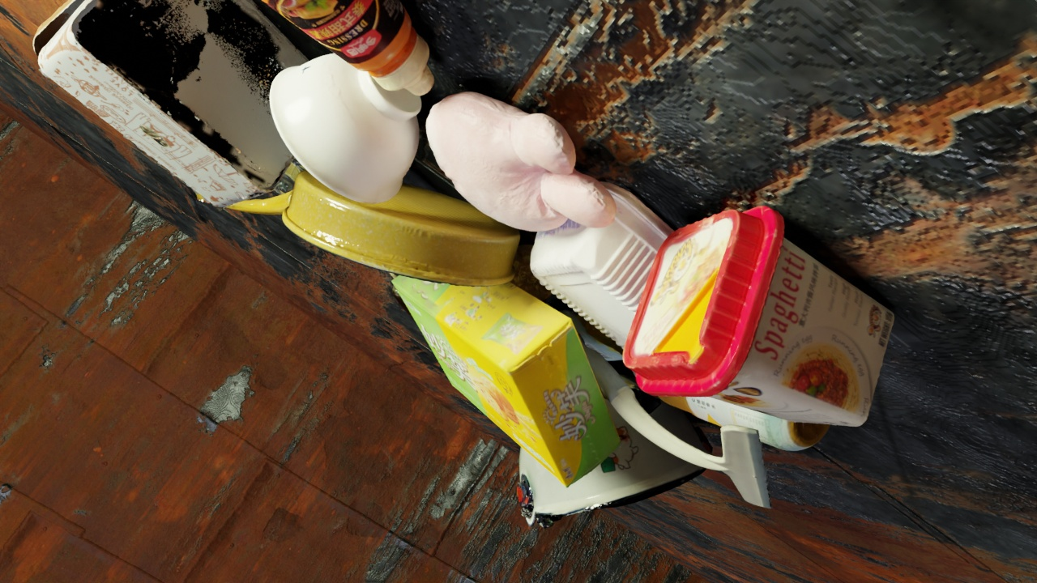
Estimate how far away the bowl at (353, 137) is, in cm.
53.5
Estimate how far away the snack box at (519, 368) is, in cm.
68.3
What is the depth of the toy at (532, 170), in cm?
50.2
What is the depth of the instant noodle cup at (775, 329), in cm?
45.7
